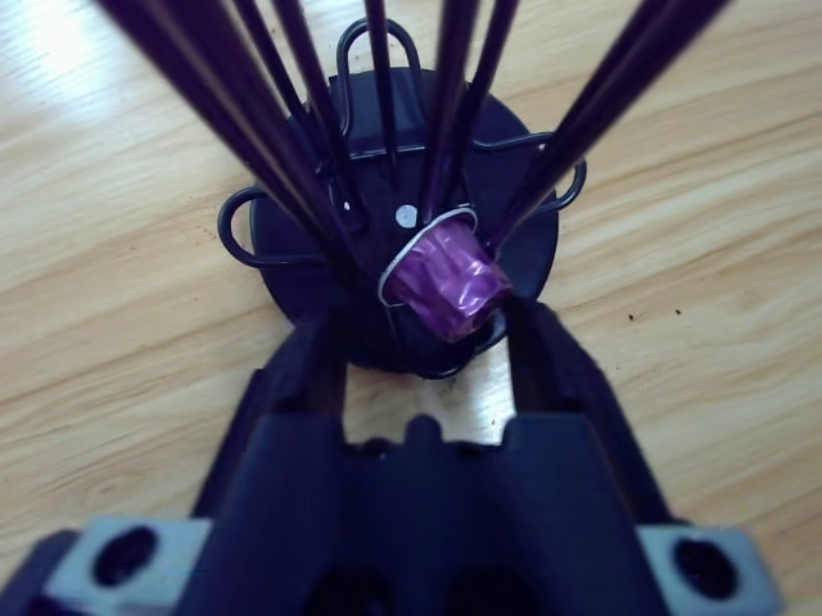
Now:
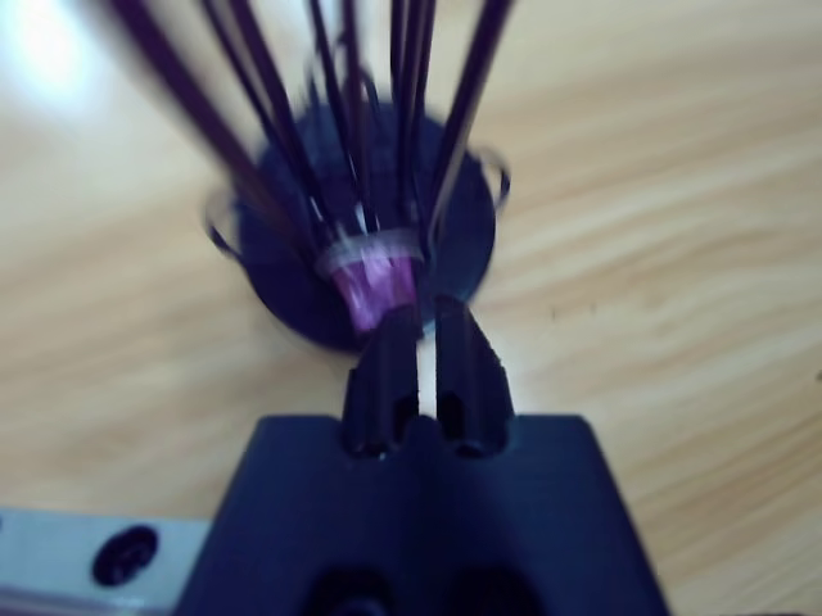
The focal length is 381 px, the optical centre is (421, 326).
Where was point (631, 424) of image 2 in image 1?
[724, 446]
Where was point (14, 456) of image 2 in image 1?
[16, 502]
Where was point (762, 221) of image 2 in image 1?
out of view
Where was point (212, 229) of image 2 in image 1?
[224, 232]
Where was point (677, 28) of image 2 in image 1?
out of view
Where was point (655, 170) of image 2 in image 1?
[744, 141]
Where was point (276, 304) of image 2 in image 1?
[303, 320]
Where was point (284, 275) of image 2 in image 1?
[311, 284]
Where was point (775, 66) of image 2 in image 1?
out of view
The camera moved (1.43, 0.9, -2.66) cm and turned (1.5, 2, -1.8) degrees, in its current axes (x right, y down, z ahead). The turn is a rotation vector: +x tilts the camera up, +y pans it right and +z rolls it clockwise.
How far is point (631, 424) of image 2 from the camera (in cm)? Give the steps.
In image 1: (724, 446)
Lens distortion: small
With the camera's turn undone = (724, 446) rotated by (-1.5, -2, 1.8) degrees = (701, 463)
Shift in x = 701 − 631 = 70 px
Pixels from centre = 701 − 421 = 280 px
Depth = (focal length × move right − pixels from centre × move ahead) / shift = (381 × 1.43 − 280 × (-2.66)) / 70 = (544.83 − (-744.8)) / 70 = 1289.63 / 70 = 18.4 cm
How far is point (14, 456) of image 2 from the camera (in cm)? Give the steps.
In image 1: (16, 502)
Lens distortion: too large to triangulate
Depth ≈ 15.3 cm
